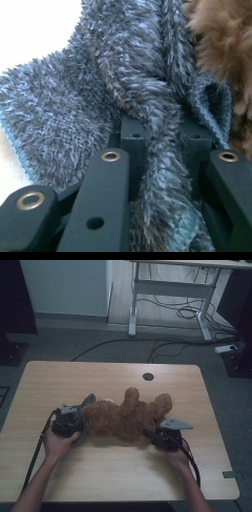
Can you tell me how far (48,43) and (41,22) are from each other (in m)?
0.03

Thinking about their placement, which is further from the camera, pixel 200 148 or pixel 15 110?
pixel 15 110

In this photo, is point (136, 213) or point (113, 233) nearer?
point (113, 233)

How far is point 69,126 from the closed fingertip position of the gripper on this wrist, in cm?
4.7

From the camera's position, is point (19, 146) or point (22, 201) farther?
point (19, 146)

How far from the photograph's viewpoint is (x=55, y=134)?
0.12 meters

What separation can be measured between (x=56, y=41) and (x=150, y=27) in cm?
11.8

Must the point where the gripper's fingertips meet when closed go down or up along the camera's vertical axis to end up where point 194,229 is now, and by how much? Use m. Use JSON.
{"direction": "down", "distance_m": 0.041}

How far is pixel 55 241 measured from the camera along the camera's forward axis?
0.201 ft

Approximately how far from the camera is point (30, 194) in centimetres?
6.5

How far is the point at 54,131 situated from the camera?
12.6cm

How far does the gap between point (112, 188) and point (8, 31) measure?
0.611 ft

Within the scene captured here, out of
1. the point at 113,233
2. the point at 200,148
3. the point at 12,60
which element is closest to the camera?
the point at 113,233

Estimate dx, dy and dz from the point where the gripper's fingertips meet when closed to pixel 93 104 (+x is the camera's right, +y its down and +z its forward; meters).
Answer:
(-0.030, -0.008, 0.025)

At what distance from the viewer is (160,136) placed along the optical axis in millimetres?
91

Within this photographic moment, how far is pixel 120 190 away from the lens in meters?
0.06

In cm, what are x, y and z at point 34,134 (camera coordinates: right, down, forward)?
(-4.9, 0.4, 12.5)

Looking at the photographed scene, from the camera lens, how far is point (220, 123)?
0.09 m

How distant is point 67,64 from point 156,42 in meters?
0.07

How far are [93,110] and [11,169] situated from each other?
0.06 meters

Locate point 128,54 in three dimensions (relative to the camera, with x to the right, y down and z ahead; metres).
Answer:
(0.001, -0.032, 0.102)

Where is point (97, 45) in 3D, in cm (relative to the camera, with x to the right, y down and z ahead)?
(-1.5, -4.1, 11.7)

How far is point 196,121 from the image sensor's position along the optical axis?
0.305ft

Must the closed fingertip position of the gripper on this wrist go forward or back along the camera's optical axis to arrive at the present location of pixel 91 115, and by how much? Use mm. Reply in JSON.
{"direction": "forward", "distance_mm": 23}

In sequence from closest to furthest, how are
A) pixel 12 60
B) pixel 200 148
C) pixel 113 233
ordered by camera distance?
pixel 113 233 → pixel 200 148 → pixel 12 60

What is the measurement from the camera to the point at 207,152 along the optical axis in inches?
3.28

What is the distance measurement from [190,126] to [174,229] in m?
0.04
